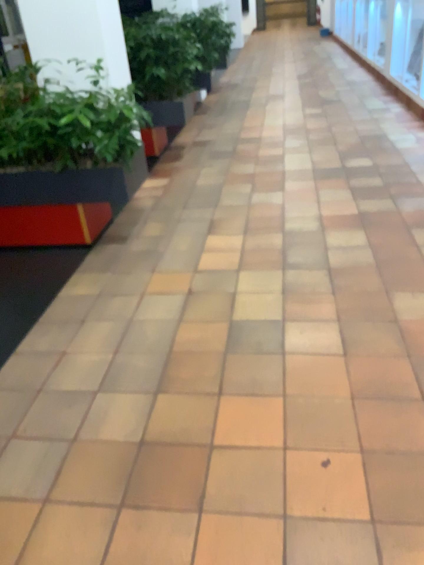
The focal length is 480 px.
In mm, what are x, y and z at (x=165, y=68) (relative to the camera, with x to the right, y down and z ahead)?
(-424, -1943, 4461)

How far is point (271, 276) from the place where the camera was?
2.63 m

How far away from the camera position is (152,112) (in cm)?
458

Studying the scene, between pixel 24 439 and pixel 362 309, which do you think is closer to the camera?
pixel 24 439

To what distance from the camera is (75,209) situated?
2998mm

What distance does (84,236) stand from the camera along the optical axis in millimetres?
3109

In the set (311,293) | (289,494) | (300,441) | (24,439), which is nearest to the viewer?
(289,494)

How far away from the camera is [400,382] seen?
1838 millimetres

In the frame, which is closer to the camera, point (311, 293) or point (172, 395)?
point (172, 395)

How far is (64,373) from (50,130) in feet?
4.59

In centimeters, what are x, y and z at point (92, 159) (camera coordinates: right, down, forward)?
(-68, -68, 276)

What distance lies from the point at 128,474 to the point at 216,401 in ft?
1.40

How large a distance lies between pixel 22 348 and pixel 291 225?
1.84 meters

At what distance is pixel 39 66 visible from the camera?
3445 mm

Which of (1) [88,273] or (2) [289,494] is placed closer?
(2) [289,494]

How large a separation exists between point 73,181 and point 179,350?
1368 mm

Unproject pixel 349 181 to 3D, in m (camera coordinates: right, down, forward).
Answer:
(1.10, -0.76, 3.82)

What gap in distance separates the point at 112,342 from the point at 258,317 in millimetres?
702

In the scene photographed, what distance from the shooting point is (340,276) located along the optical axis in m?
2.56

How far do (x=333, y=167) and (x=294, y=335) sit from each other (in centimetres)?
241

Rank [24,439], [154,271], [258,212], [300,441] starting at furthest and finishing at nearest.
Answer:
[258,212] > [154,271] > [24,439] > [300,441]

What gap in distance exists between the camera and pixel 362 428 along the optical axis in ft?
5.46

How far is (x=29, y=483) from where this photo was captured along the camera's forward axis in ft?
5.26
